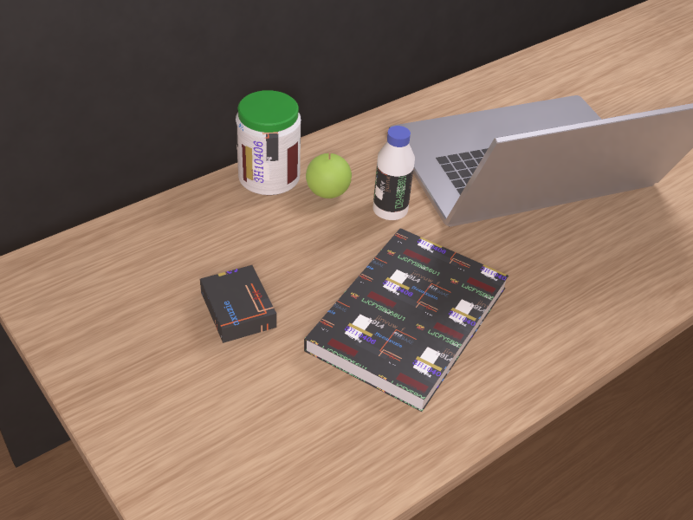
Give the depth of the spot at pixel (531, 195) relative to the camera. Around 1192 millimeters.
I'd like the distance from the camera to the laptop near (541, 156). Roughly 1082 millimeters.
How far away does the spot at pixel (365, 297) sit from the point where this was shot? Roughly 1072 millimeters.
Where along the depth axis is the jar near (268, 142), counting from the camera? It's roughly 1166 millimeters from the lens.
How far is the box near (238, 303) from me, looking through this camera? Estimated at 1049 millimeters.
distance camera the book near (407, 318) It's about 1051 millimeters away.
